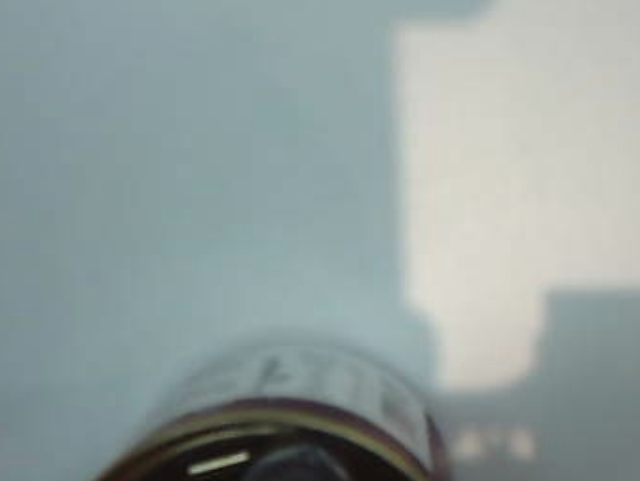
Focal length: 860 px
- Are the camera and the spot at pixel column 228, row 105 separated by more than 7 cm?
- yes
